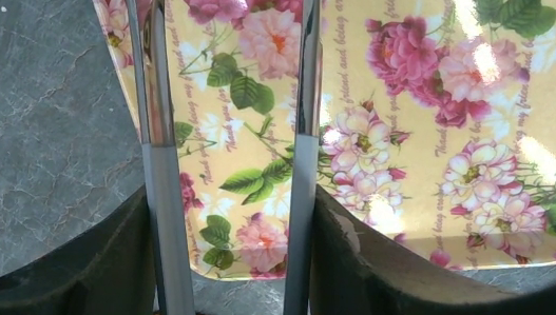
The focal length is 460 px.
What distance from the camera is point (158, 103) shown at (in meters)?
0.119

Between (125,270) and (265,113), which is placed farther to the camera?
(265,113)

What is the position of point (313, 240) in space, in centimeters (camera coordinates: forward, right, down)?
(9.9, 0.7, 1.8)

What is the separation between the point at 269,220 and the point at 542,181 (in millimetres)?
138

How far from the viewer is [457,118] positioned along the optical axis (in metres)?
0.218

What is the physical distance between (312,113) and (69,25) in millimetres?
151

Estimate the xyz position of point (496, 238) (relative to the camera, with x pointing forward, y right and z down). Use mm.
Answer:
(251, 113, 42)

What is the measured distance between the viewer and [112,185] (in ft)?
0.845

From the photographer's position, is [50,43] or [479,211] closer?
[50,43]

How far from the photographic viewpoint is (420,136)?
22.4 centimetres

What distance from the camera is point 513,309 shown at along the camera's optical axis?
1.48 inches

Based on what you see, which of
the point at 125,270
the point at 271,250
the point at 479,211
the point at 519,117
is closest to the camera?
the point at 125,270

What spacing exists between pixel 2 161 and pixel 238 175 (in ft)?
0.463

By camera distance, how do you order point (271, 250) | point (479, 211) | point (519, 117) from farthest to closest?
point (271, 250) → point (479, 211) → point (519, 117)

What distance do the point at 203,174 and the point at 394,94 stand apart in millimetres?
106

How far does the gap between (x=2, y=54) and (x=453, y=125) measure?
8.87 inches

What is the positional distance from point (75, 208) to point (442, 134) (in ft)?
0.686

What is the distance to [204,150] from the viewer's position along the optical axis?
0.776ft

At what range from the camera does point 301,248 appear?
0.094 m

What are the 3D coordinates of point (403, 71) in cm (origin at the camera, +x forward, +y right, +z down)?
(20.7, 5.5, -3.9)

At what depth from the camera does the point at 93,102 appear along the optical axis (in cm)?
23.0

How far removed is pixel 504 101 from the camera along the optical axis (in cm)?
21.3

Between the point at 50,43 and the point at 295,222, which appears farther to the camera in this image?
the point at 50,43
